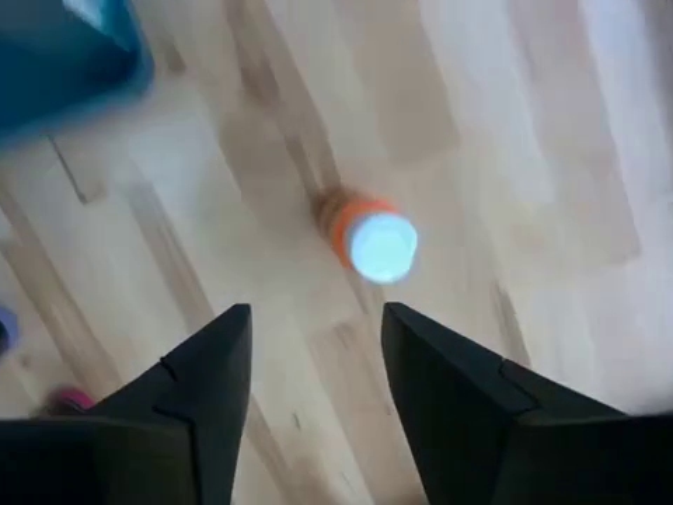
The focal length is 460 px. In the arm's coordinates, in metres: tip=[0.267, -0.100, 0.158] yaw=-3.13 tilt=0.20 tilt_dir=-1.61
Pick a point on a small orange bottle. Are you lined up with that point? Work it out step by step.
Small orange bottle: at (368, 232)
Where the gripper would land: (298, 235)
Gap right in the image ~ 0.023 m
Gap up in the image ~ 0.014 m
Image right, in the arm's axes = (cos(yaw), sin(yaw)) = (cos(-3.13), sin(-3.13)) = (-1.000, -0.012)
Image up, in the arm's axes = (-sin(yaw), cos(yaw)) = (0.012, -1.000)
Move = gap right * image right + gap up * image up = 0.023 * (-1.000, -0.012) + 0.014 * (0.012, -1.000) = (-0.023, -0.014) m
Goal = tip + move = (0.267, -0.100) + (-0.023, -0.014) = (0.244, -0.114) m
Length of the move = sqrt((-0.023)**2 + (-0.014)**2) = 0.027 m
Lined up (within 0.02 m)? 0.027 >= 0.02, so no
